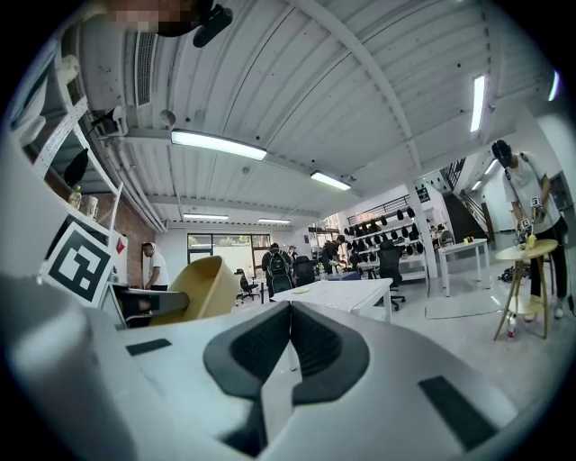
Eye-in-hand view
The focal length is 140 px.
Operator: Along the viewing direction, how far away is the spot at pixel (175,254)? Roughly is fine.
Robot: 13 ft
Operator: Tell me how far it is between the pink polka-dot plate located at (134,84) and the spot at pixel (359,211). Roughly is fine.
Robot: There isn't a pink polka-dot plate in this view.
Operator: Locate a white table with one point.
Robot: (346,293)
